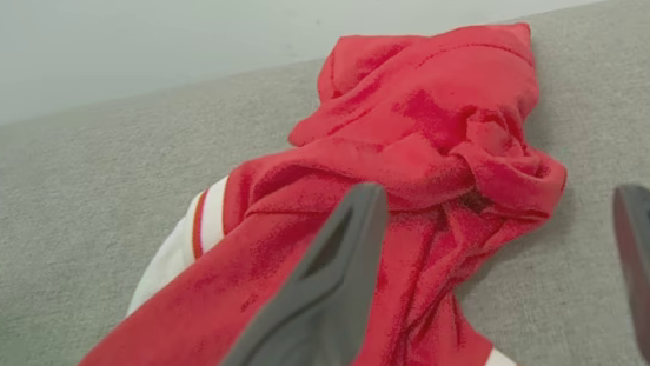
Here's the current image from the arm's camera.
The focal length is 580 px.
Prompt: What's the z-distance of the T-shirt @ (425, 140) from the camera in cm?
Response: 22.6 cm.

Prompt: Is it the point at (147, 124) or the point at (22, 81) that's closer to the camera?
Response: The point at (147, 124).

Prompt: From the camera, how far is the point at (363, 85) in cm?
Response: 27.9 cm.

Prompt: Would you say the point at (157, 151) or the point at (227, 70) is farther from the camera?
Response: The point at (227, 70).

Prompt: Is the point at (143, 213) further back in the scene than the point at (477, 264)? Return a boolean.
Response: True

